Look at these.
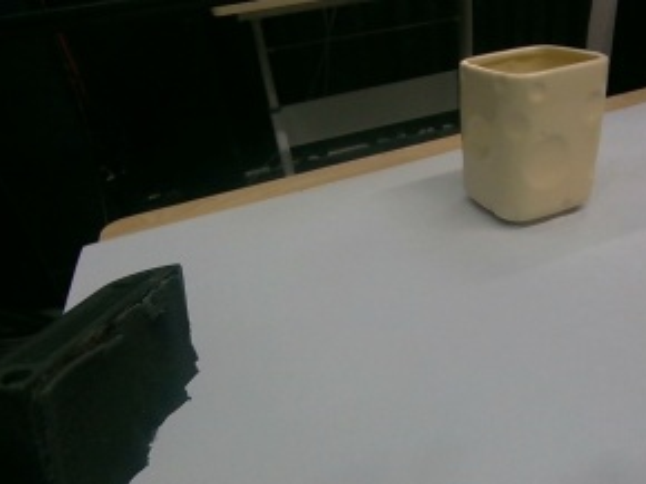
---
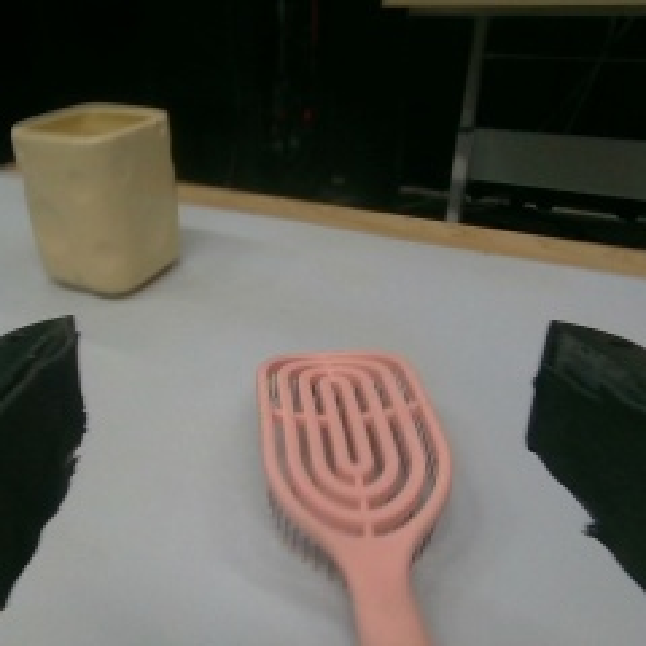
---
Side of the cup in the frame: left.
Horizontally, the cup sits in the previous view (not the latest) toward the right.
